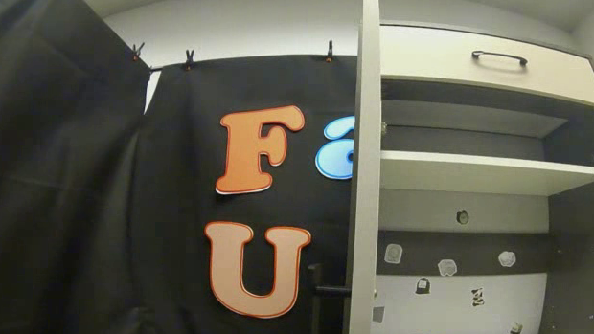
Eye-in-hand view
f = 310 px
Q1. What's the depth of the spot at pixel (559, 256) in this frame?
A1. About 51.4 centimetres.

Q2. Find the distance between the spot at pixel (247, 266) and the camera.
A2. About 86.8 centimetres.

Q3. Estimate the true distance between the spot at pixel (287, 178) and the spot at pixel (247, 266).
A3. About 32.6 centimetres.

Q4. Is the distance from the camera to the spot at pixel (182, 104) greater than the distance to the spot at pixel (221, 286)? (yes/no)
A4. Yes.

Q5. closer to camera: the spot at pixel (287, 178) or the spot at pixel (510, 320)?
A5. The spot at pixel (510, 320).

Q6. Give me the range from the camera to the spot at pixel (262, 85).
A6. About 106.1 centimetres.

Q7. How distant is the spot at pixel (510, 320) from the spot at pixel (559, 256)?
A7. About 22.9 centimetres.

Q8. What's the length of the vector from the spot at pixel (182, 104) to the spot at pixel (221, 286)?
A8. About 73.8 centimetres.

